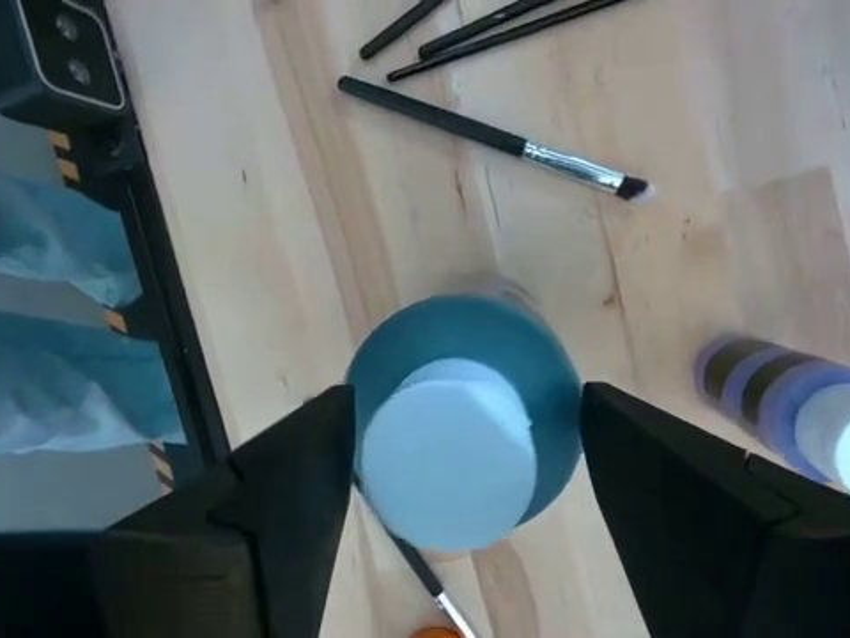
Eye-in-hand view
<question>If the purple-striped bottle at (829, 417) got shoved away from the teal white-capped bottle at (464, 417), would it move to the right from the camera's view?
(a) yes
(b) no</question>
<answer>(a) yes</answer>
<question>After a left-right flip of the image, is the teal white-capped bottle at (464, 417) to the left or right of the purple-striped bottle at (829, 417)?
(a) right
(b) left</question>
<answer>(a) right</answer>
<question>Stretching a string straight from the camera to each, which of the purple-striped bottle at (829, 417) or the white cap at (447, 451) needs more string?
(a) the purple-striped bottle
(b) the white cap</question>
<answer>(a) the purple-striped bottle</answer>
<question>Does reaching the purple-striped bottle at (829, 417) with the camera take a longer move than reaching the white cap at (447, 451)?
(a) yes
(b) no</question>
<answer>(a) yes</answer>
